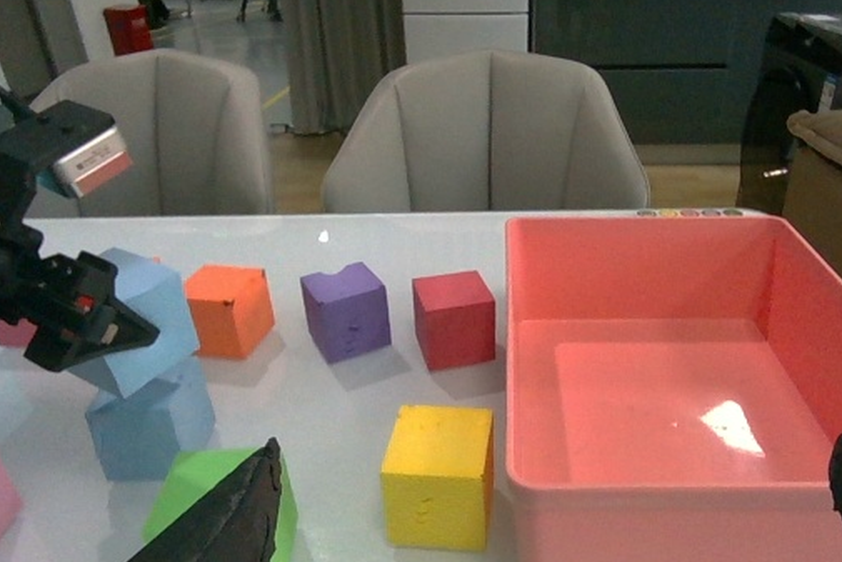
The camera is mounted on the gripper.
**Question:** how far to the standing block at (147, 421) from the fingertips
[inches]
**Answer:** approx 15.9 in

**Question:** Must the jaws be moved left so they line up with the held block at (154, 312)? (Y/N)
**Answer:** Y

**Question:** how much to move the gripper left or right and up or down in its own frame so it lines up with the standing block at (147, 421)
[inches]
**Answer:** Move the gripper 8.8 in left and 8.4 in down.

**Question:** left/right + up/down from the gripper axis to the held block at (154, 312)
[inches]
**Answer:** The in-plane displacement from the gripper axis to the held block at (154, 312) amounts to 8.2 in left and 5.5 in down.

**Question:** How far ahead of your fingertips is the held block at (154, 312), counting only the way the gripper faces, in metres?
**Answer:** Around 0.279 m forward.

